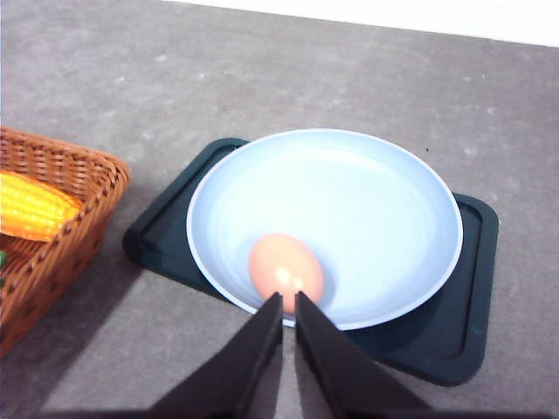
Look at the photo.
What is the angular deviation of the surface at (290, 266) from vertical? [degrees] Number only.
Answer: 75
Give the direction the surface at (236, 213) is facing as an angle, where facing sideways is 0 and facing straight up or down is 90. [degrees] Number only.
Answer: 73
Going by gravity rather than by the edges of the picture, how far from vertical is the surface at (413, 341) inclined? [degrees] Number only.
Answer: 88
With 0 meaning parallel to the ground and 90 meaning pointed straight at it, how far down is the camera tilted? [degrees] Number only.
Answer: 46
